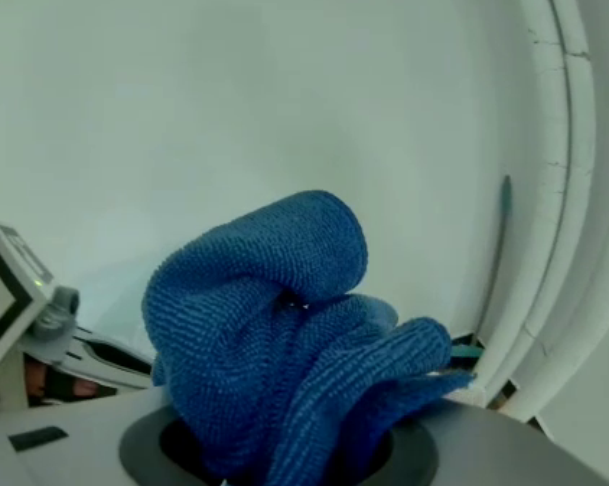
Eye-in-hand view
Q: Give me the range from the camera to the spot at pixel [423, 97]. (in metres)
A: roughly 0.514 m
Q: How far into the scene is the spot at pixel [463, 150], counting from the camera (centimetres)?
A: roughly 58.0 cm
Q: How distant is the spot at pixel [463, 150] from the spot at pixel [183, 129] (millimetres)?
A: roughly 800 mm
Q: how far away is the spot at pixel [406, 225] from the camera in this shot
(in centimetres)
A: roughly 65.8 cm
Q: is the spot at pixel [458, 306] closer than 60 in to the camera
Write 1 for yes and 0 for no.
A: 1
